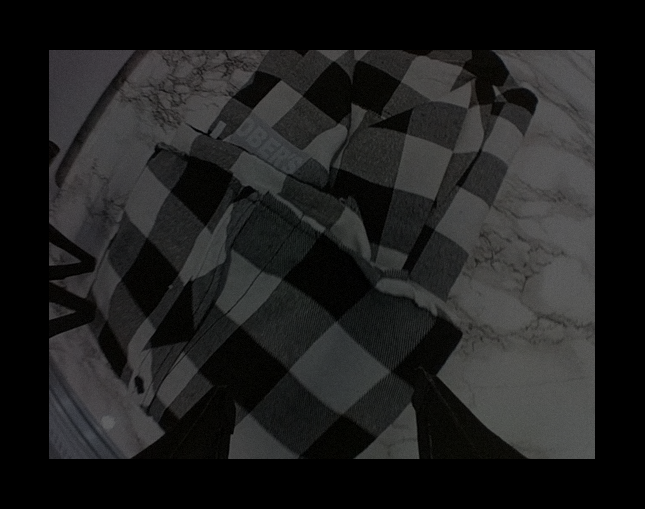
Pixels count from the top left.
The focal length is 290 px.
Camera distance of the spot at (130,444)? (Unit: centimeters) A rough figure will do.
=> 20 cm
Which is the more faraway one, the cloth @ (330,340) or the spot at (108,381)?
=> the spot at (108,381)
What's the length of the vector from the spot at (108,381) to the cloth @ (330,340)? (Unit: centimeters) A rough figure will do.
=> 23 cm
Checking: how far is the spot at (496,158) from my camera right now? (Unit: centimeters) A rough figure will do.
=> 17 cm
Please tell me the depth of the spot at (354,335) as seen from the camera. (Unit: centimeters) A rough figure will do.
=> 15 cm
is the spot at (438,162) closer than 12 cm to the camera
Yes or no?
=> no
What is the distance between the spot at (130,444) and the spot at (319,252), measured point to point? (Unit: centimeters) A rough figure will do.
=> 26 cm
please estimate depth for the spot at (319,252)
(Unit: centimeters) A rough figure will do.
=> 16 cm
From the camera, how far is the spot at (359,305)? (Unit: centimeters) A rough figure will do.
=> 15 cm
